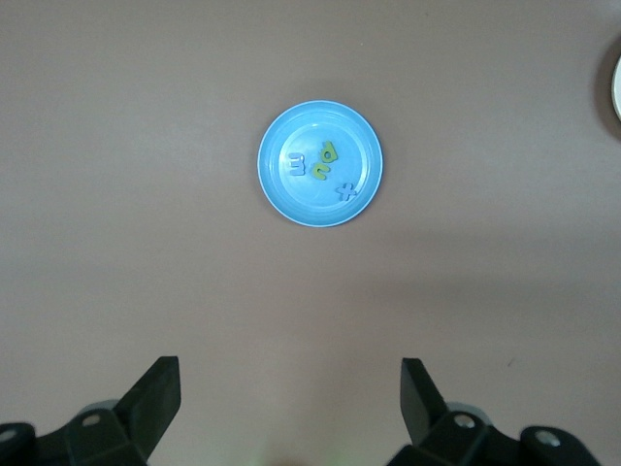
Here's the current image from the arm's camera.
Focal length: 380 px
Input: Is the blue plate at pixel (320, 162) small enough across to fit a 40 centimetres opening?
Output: Yes
